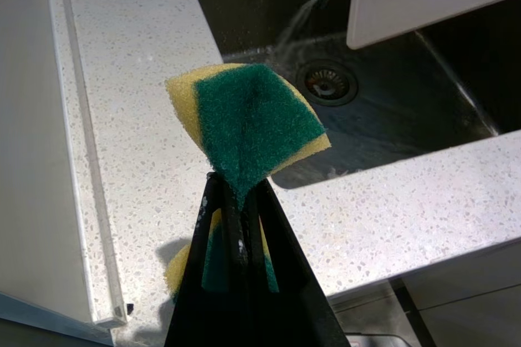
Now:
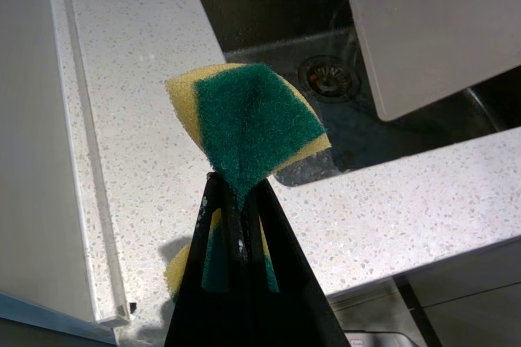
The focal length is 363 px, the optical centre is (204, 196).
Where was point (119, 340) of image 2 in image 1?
[116, 341]
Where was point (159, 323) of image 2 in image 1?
[156, 324]
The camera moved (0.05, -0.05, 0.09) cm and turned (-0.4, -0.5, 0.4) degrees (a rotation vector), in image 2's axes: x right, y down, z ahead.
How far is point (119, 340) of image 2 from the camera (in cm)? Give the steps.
Match in image 1: (116, 341)
Lens distortion: small
Without the rotation = (116, 341) rotated by (0.4, 0.5, -0.4) degrees = (121, 338)
Shift in x = 121 − 119 = 2 px, too small to triangulate
Estimated depth ≈ 27.7 cm
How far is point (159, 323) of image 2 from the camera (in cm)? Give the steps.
Match in image 1: (156, 324)
Lens distortion: small
Without the rotation = (156, 324) rotated by (0.4, 0.5, -0.4) degrees = (160, 321)
Shift in y = 321 − 323 = -2 px, too small to triangulate
Estimated depth ≈ 28.3 cm
